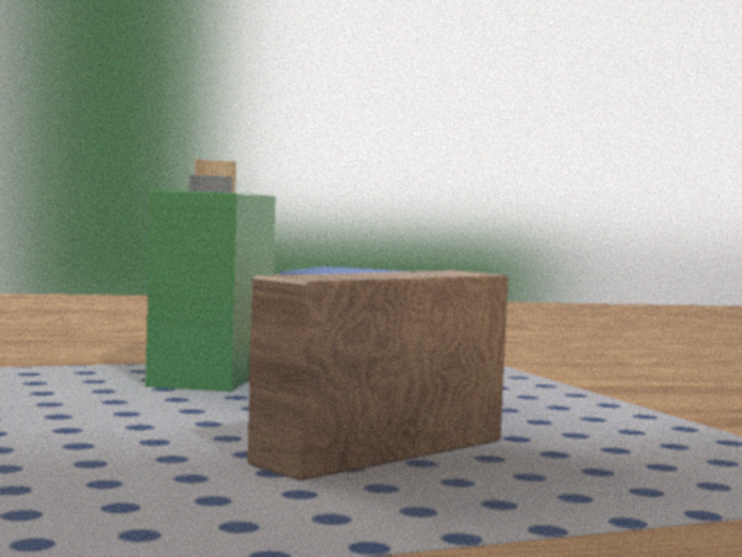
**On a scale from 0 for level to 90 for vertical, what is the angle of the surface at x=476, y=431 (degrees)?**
90

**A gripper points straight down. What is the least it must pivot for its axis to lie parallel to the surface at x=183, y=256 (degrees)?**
0

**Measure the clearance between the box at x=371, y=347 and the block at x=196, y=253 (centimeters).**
9

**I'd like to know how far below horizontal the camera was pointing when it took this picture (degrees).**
4

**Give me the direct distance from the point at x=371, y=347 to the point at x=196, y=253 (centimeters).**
13

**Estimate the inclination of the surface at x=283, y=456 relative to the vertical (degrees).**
0

